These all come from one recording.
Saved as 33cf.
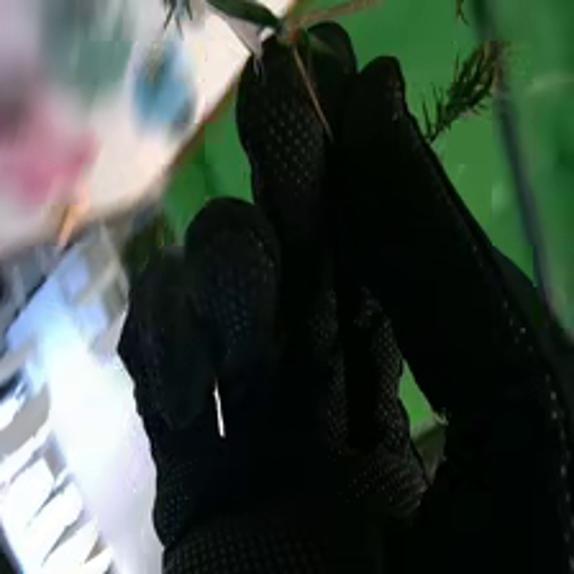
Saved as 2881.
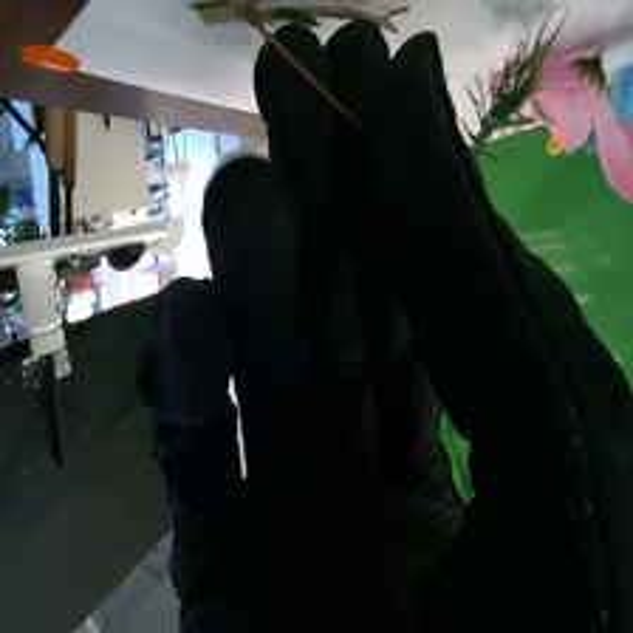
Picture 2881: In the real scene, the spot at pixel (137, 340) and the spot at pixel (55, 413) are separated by 0.17 meters, point to point.
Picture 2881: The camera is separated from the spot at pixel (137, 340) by 0.71 meters.
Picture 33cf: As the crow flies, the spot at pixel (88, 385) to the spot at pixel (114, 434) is 0.38 meters.
